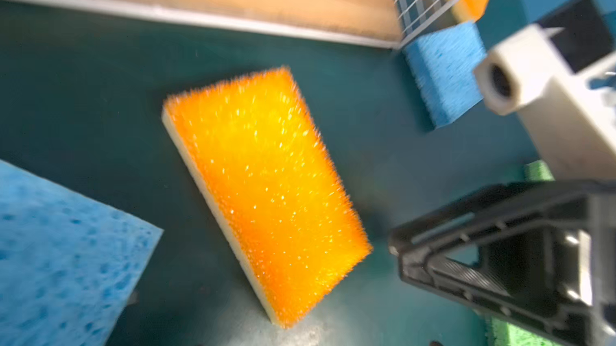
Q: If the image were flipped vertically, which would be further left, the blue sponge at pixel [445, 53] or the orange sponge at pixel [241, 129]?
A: the orange sponge
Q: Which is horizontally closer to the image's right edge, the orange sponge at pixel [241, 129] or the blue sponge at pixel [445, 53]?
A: the blue sponge
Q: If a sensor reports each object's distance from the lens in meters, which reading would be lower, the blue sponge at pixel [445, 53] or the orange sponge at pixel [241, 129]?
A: the orange sponge
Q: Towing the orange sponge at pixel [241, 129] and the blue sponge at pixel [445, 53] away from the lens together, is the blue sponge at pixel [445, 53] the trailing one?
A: no
